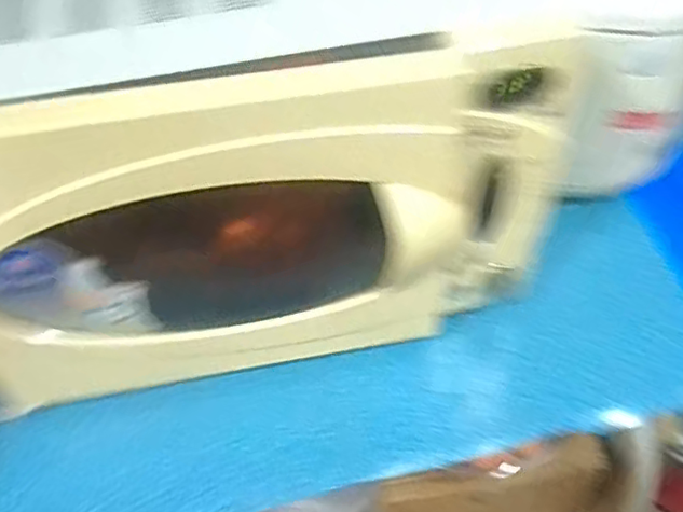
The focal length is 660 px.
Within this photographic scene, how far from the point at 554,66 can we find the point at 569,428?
32.0 cm

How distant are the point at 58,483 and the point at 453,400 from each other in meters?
0.378

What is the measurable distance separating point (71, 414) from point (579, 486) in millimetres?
771

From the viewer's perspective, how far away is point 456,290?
655mm

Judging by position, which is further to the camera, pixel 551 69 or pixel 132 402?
pixel 132 402

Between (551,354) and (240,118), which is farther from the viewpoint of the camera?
(551,354)

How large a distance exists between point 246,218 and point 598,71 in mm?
386

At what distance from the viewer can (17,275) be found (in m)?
0.522

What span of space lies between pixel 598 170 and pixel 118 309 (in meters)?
0.535

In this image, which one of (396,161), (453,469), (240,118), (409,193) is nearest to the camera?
(240,118)

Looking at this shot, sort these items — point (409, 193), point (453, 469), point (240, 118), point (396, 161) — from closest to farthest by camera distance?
point (240, 118)
point (409, 193)
point (396, 161)
point (453, 469)

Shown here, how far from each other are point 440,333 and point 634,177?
1.064ft

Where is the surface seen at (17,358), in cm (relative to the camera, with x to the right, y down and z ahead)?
(-30.2, 10.0, 62.7)

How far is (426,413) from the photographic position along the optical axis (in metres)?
0.621

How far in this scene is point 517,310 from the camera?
672mm

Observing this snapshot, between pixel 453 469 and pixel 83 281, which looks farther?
pixel 453 469

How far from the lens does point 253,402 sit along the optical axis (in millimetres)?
633

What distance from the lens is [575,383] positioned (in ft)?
2.063

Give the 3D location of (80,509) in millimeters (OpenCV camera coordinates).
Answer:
(-234, 230, 576)

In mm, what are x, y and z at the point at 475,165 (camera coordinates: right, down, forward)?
(107, -68, 536)

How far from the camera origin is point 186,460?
23.63 inches

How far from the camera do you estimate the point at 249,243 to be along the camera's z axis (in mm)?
701

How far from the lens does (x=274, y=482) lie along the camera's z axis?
58.2 cm
